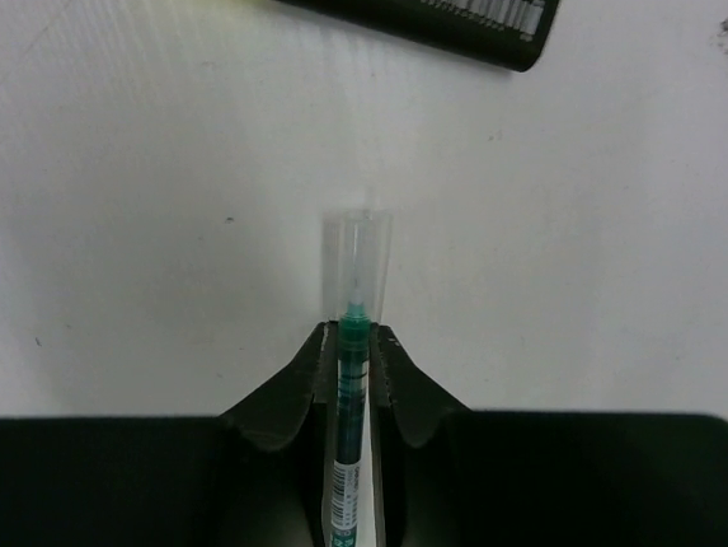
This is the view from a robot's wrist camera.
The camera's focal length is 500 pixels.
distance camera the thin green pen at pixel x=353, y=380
145 millimetres
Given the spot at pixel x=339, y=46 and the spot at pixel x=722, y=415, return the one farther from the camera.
the spot at pixel x=722, y=415
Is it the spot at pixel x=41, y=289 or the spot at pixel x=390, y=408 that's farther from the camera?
the spot at pixel x=41, y=289
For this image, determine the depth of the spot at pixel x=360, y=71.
132 millimetres
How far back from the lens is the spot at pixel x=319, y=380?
99 millimetres
